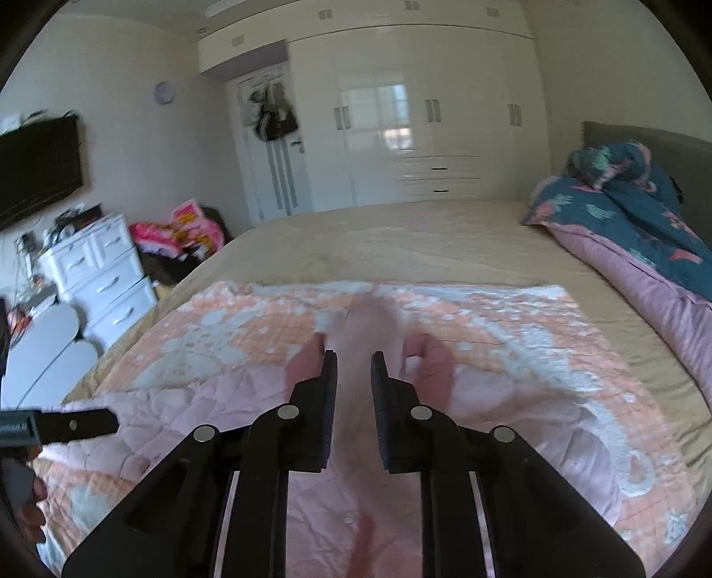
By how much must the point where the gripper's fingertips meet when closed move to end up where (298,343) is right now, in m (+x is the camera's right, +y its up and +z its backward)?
(-0.105, -0.058, -0.370)

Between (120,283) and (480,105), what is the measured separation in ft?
9.977

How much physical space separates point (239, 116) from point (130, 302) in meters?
2.626

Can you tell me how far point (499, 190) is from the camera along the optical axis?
2225 mm

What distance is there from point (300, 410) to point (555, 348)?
47.5 cm

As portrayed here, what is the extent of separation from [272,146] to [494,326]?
316.4 cm

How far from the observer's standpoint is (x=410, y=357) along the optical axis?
0.398 meters

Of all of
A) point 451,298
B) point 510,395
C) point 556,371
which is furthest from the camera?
point 451,298

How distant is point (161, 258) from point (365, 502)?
1.695 m

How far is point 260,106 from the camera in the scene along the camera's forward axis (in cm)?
247.9

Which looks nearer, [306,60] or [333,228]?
[333,228]

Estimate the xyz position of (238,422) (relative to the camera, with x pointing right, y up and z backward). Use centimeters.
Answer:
(-15.6, -17.5, -31.5)

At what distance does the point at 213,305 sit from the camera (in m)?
0.640

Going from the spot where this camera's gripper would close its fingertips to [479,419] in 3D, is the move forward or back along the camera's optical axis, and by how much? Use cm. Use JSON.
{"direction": "forward", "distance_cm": 14.7}

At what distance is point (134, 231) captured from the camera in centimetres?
126.7

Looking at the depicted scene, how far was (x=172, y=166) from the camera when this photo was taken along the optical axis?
5.987 feet

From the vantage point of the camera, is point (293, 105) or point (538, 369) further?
point (293, 105)

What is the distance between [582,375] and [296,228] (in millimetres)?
1267

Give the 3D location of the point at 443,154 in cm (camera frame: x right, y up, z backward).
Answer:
(80.9, 125.6, -215.9)

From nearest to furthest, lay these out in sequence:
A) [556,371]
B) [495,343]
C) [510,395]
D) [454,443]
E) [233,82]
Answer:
1. [454,443]
2. [510,395]
3. [556,371]
4. [495,343]
5. [233,82]

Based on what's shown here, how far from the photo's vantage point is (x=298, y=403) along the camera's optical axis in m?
0.084

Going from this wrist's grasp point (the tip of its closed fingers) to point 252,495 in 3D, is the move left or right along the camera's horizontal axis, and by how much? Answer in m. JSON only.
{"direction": "left", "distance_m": 0.024}

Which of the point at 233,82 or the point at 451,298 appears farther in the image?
the point at 233,82

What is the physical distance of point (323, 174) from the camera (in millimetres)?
2398

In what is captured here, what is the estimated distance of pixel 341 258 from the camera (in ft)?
2.827

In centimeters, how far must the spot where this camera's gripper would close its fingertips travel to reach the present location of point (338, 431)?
15.6

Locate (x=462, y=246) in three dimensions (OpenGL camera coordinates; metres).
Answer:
(0.358, 0.152, -0.849)
